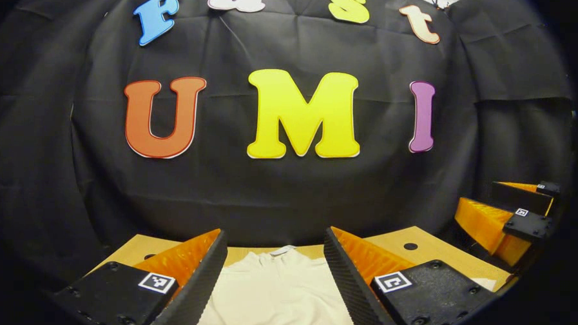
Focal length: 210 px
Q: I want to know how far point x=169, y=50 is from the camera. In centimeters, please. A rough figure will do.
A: 52 centimeters
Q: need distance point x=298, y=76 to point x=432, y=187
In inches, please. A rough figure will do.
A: 28 inches
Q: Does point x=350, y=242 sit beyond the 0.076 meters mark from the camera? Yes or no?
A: Yes
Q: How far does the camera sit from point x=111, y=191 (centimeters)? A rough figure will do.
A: 53 centimeters
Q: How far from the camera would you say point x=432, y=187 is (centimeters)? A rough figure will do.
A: 70 centimeters
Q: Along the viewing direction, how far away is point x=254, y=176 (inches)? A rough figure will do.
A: 23 inches
